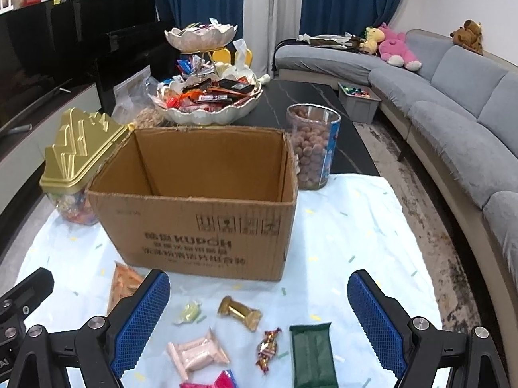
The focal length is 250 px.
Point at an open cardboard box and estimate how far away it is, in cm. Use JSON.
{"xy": [199, 226], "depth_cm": 24.4}
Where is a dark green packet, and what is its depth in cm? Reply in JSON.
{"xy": [313, 357], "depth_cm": 23.8}
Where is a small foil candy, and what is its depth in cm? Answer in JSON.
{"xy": [267, 349], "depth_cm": 24.2}
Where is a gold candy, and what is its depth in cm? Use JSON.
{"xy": [239, 312], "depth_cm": 27.9}
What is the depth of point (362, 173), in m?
0.520
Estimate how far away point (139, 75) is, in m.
0.565
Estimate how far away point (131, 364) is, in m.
0.065
